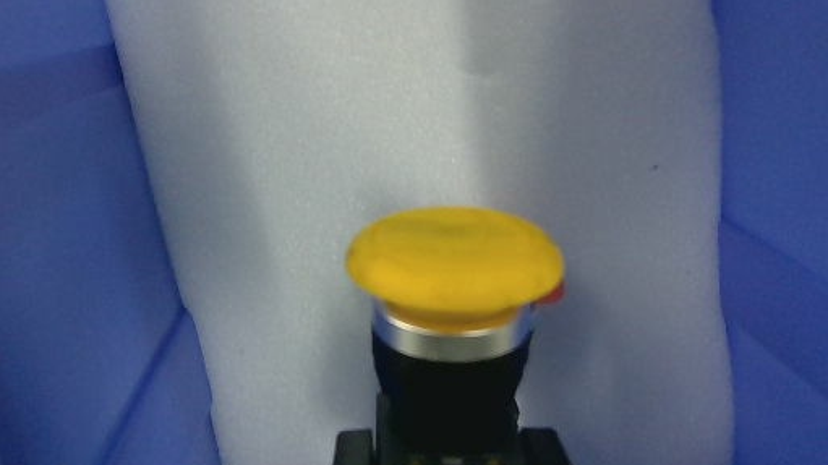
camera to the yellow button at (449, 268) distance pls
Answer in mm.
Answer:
Looking through the camera, the yellow button at (449, 268) is about 139 mm away.
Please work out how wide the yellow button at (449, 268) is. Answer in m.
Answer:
The estimated width of the yellow button at (449, 268) is 0.041 m.
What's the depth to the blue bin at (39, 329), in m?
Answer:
The blue bin at (39, 329) has a depth from the camera of 0.150 m.
